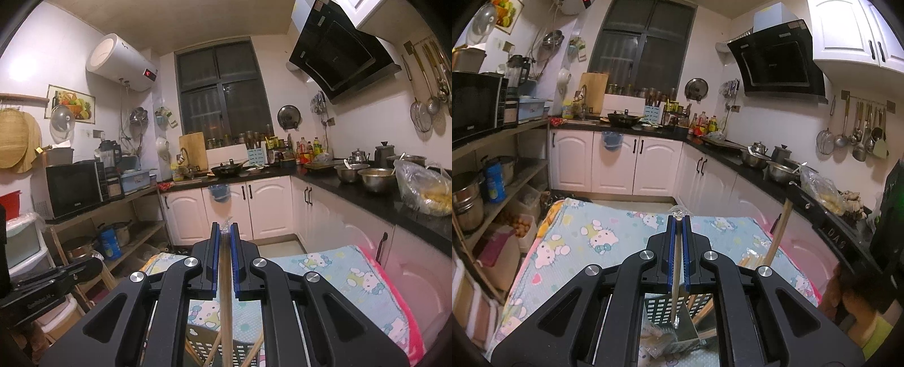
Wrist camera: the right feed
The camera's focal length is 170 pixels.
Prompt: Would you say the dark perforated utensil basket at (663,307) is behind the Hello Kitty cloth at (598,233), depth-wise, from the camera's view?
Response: no

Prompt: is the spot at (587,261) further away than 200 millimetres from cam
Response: yes

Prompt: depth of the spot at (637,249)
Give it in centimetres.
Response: It's 42.3 centimetres away.

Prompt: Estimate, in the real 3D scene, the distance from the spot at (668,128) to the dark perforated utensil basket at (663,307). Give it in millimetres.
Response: Roughly 1810 millimetres in a straight line.

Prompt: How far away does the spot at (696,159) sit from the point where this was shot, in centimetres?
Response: Around 135.2 centimetres.

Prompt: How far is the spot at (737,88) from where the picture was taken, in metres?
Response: That's 1.689 metres.

